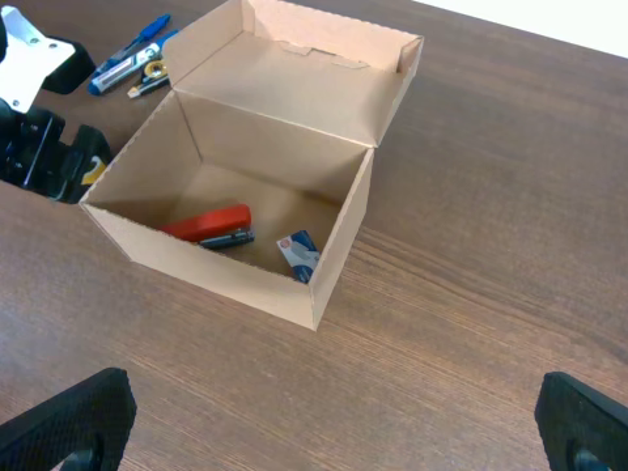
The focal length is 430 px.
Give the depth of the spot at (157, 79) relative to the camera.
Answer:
0.526m
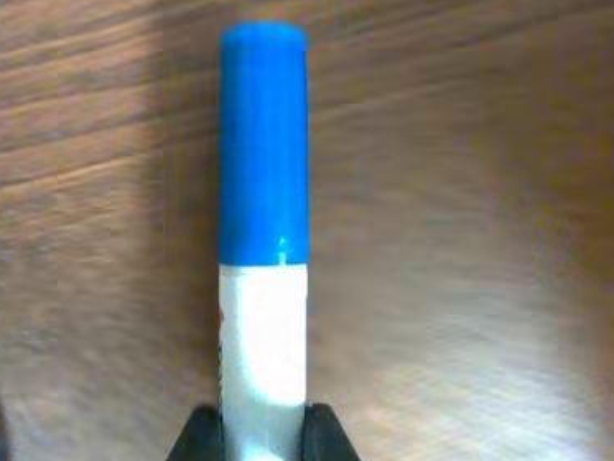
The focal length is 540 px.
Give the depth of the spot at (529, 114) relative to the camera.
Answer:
0.109m
